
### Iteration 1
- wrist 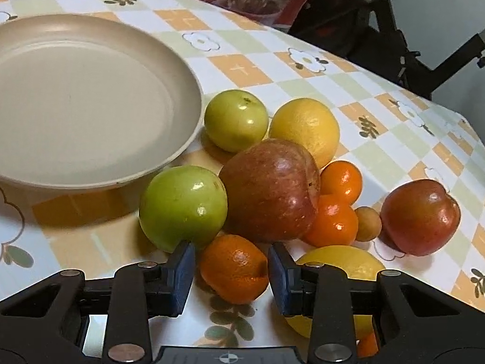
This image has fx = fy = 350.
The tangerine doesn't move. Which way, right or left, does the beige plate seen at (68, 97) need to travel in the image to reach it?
Right.

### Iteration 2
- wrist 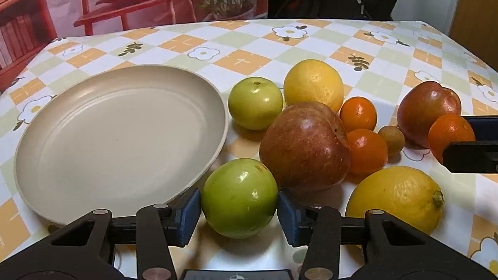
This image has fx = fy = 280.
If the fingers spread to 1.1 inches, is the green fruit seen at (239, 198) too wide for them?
Yes.
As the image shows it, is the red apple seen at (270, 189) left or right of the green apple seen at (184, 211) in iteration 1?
Right.
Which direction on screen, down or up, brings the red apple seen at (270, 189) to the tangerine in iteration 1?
Down.
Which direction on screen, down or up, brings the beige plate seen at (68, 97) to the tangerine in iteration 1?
Down.
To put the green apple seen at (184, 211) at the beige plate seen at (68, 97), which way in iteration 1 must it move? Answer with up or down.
Up.
